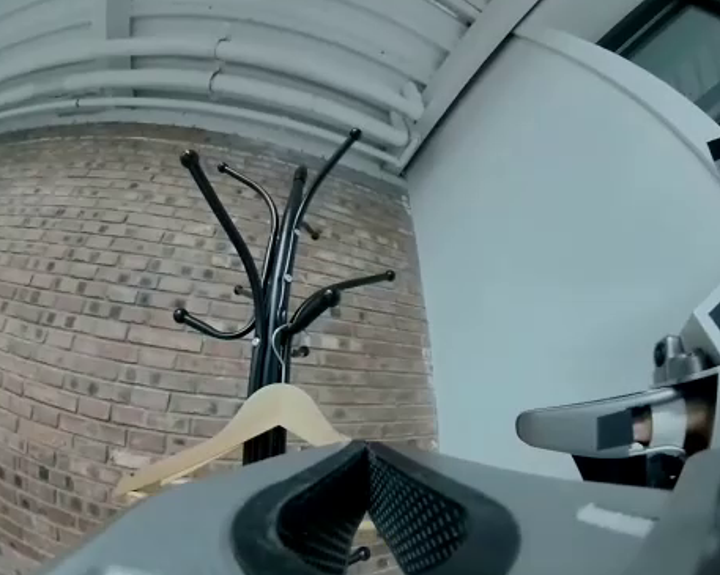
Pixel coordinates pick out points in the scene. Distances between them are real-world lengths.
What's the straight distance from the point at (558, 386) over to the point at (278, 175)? ~128.1 cm
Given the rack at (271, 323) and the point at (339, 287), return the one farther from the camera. the point at (339, 287)
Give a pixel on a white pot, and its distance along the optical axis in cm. white pot not found
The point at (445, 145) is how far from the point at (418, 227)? ~47.6 cm
